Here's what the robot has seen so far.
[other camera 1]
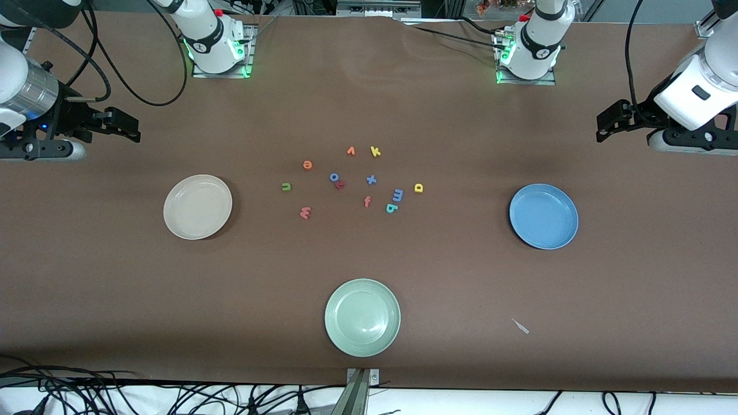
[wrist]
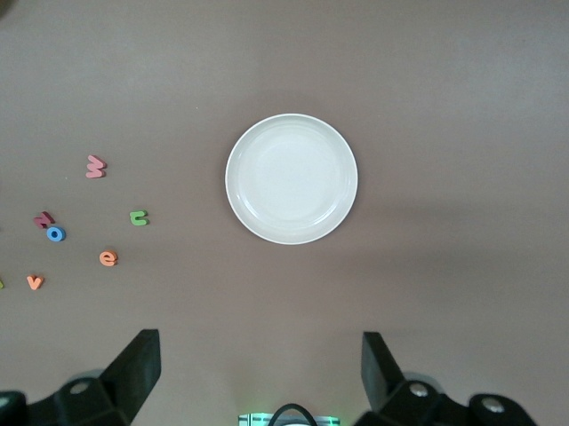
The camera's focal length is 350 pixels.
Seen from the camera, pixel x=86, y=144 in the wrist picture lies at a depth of 530mm.
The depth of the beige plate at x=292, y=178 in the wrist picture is 537mm.
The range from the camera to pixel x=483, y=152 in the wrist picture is 526mm.
